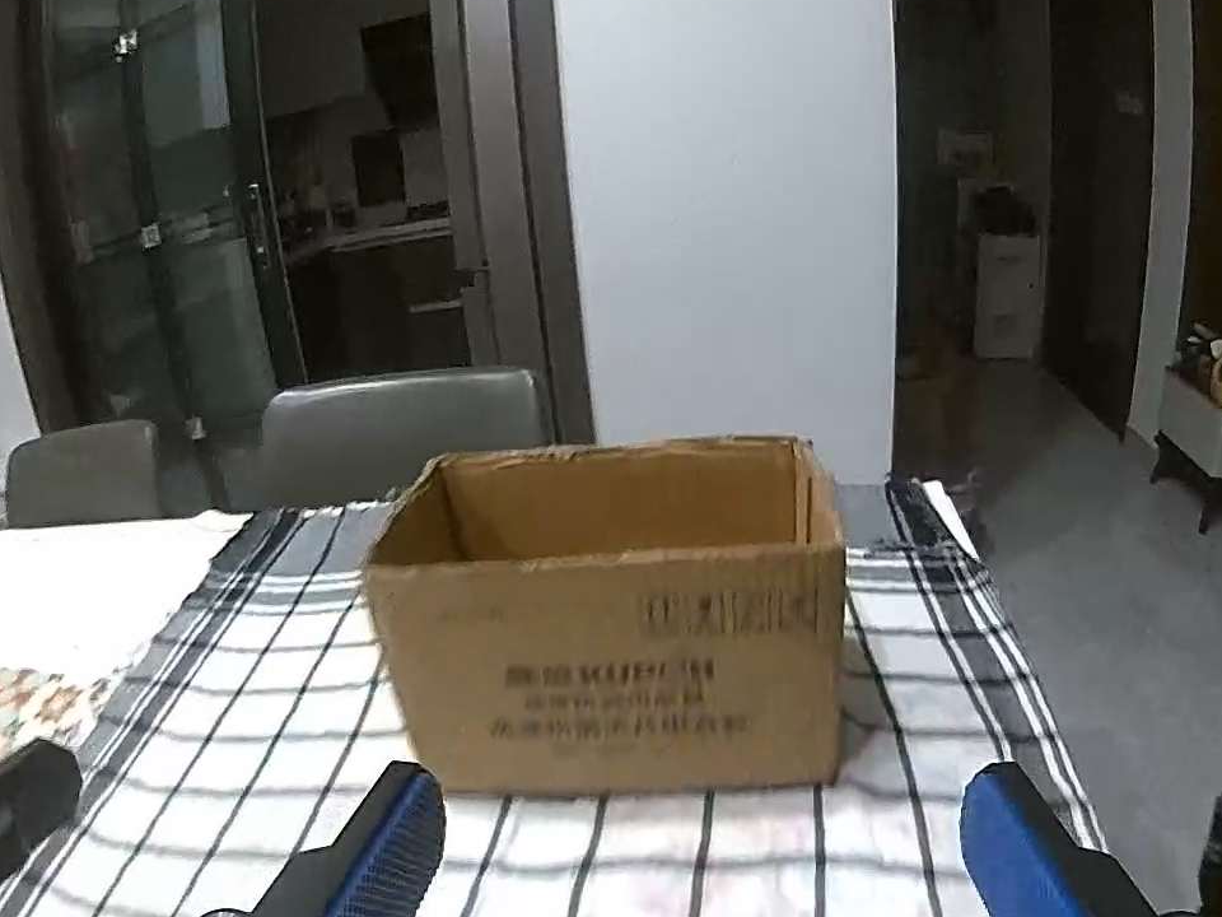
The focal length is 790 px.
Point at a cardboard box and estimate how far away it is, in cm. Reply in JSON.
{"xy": [588, 620], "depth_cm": 36.4}
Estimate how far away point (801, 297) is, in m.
1.415
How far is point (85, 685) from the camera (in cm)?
52.5
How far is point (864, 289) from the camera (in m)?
1.400
